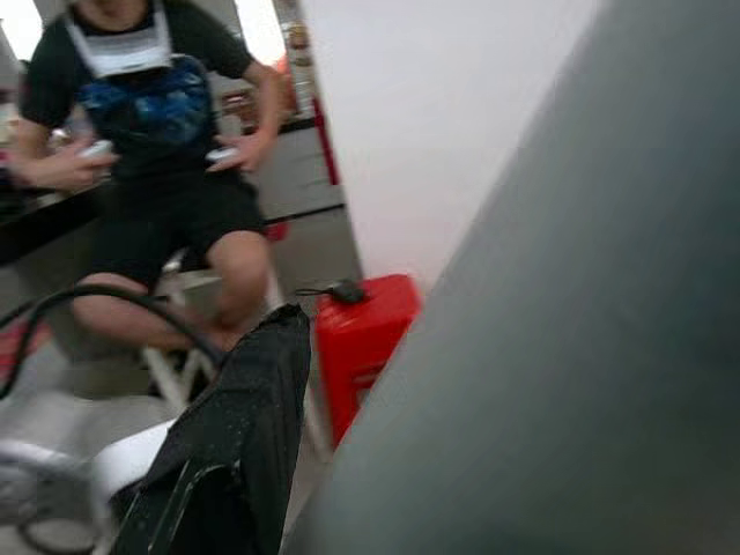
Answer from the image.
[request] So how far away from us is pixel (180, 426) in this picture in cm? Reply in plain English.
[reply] Roughly 6.7 cm.
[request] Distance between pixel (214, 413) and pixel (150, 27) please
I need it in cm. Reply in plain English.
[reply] Roughly 115.5 cm.
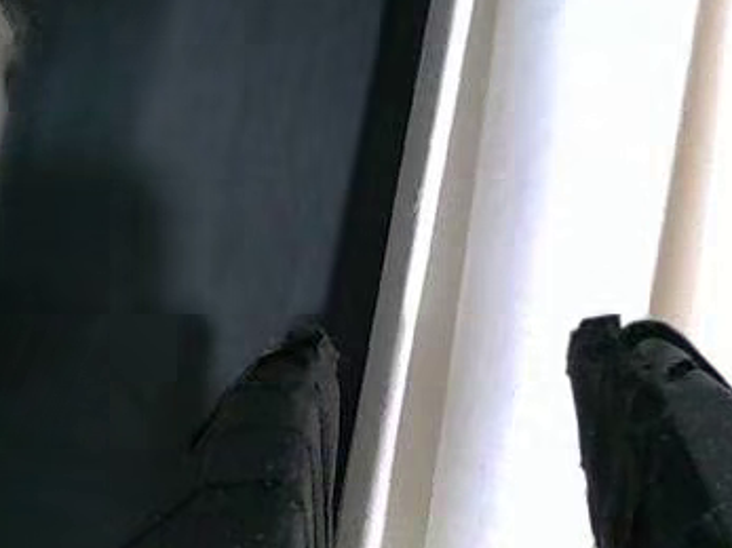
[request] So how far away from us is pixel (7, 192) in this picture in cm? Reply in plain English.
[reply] Roughly 17.3 cm.
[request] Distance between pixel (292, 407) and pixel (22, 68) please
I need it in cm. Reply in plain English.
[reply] Roughly 12.5 cm.
